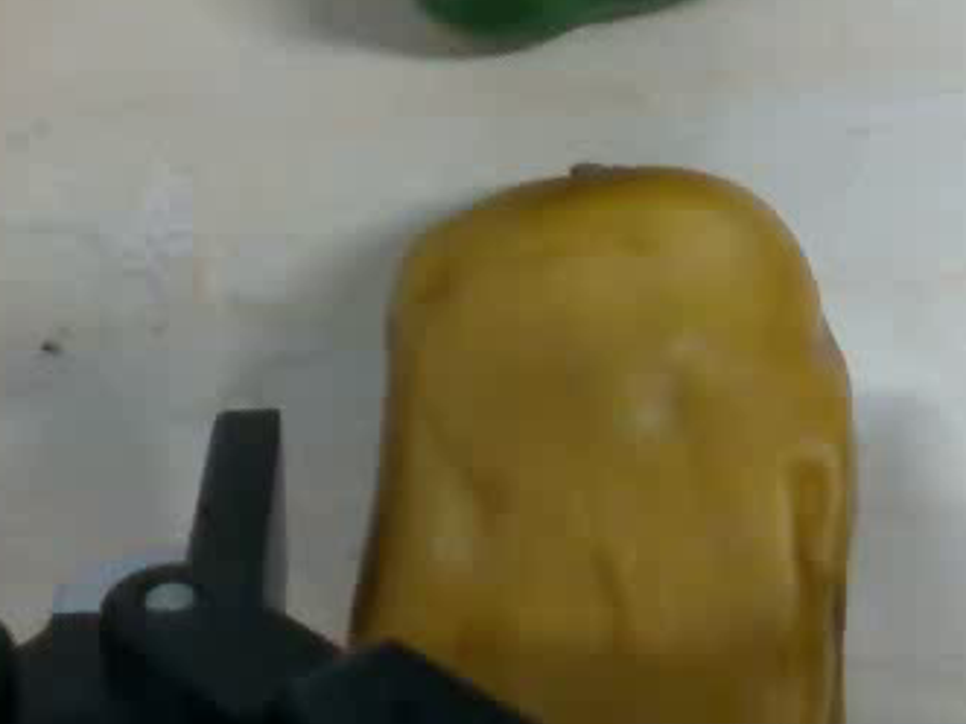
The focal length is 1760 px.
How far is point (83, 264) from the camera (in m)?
0.218
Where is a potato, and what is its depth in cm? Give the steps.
Pixel: (617, 430)
Edges: (383, 441), (855, 470)
Span in the image = √((855 − 383)² + (470 − 441)²) = 473 px
Physical span ≈ 4.7 cm
Distance = focal length × physical span ÷ span in the image = 1760 × 4.7 ÷ 473 = 17.5 cm
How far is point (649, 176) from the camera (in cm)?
18.7
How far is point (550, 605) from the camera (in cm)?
17.0
